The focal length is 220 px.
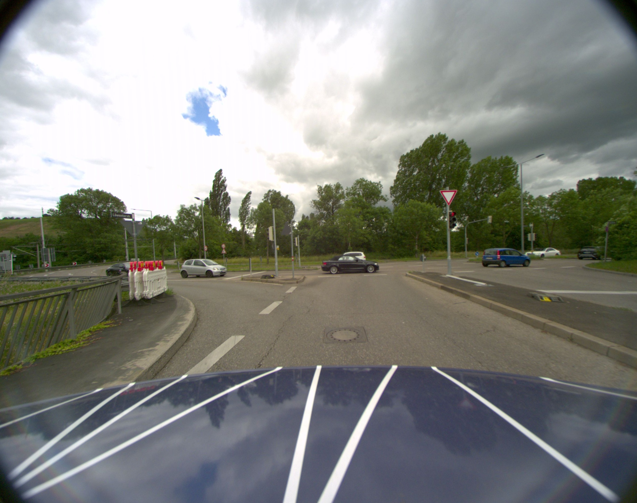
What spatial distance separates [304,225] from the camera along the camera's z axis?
191ft

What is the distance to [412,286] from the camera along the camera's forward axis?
9576 mm

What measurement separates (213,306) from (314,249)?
3568 cm

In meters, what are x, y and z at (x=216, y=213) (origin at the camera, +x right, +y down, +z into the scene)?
(-32.27, -12.76, 69.77)

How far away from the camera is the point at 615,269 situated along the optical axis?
12482 millimetres

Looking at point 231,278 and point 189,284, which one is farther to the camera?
point 231,278

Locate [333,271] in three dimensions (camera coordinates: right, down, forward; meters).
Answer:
(0.99, 1.26, 16.31)

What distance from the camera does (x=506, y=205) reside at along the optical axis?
37.3 m

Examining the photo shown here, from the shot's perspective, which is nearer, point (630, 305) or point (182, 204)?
point (630, 305)

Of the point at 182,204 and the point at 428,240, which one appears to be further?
the point at 428,240

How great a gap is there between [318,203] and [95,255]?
260ft

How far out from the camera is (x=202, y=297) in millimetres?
9383

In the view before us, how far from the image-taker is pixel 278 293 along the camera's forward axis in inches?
382

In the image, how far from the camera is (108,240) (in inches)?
2848

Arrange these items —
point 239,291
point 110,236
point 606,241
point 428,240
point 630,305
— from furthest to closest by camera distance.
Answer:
point 110,236, point 428,240, point 606,241, point 239,291, point 630,305

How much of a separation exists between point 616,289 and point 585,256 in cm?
2479

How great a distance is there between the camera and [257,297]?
904 centimetres

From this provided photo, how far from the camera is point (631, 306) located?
5680 millimetres

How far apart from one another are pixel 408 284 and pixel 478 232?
174ft

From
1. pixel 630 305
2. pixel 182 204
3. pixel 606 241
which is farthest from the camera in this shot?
pixel 182 204

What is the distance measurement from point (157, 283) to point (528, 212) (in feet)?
170

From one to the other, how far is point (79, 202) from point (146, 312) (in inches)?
3700

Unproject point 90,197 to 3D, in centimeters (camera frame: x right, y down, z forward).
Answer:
(-7280, -1790, 7105)
